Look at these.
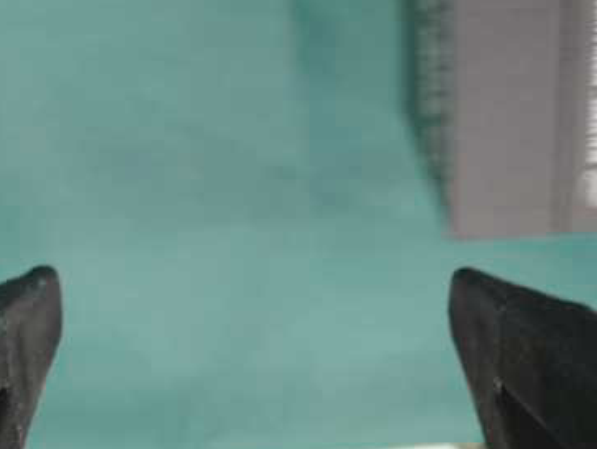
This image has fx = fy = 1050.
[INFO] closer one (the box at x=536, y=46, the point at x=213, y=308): box at x=536, y=46
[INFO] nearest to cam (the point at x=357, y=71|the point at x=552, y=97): point at x=552, y=97
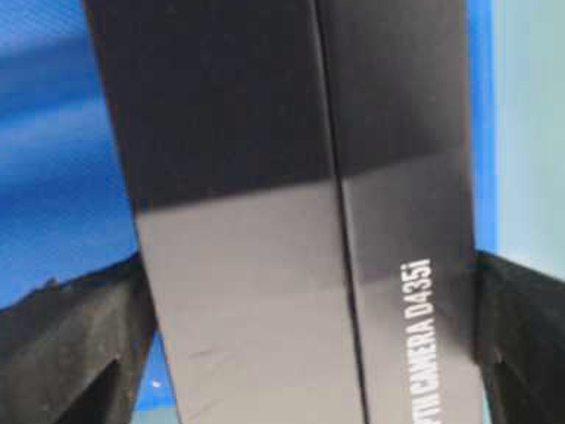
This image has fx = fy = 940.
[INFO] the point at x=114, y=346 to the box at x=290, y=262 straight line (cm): 3.1
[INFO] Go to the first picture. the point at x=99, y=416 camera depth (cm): 43.4
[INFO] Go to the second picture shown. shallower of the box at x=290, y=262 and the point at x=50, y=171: box at x=290, y=262
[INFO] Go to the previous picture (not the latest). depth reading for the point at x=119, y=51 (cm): 35.8
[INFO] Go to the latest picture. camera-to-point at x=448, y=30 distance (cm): 13.3
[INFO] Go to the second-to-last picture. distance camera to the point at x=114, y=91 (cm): 36.5
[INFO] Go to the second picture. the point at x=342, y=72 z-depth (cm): 13.4
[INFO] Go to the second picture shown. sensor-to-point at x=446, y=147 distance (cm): 14.1
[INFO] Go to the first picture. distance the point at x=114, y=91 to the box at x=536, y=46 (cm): 15.4
